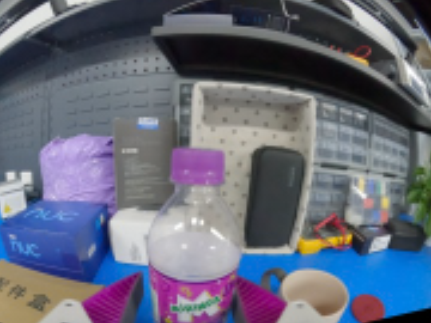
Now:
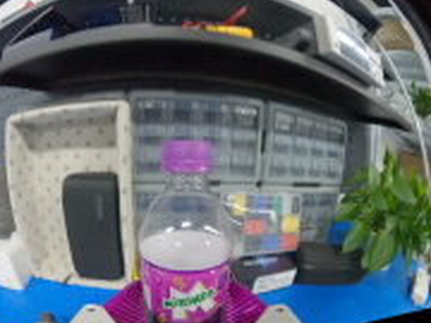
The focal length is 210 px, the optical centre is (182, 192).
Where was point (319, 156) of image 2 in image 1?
[396, 154]
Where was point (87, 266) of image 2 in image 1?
[263, 232]
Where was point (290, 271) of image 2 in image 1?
[387, 236]
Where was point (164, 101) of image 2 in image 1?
[316, 100]
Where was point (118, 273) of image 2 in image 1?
[285, 239]
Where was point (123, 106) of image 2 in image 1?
[312, 98]
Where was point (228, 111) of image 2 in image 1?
[352, 115]
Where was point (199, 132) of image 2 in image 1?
[337, 128]
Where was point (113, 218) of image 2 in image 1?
[299, 186]
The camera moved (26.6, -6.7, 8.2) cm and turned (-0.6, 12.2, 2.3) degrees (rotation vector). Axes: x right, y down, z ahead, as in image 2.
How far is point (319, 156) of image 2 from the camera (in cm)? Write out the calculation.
In image 1: (396, 154)
Lens distortion: too large to triangulate
Depth ≈ 44.1 cm
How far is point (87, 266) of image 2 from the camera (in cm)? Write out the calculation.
In image 1: (263, 232)
Lens distortion: too large to triangulate
Depth ≈ 36.2 cm
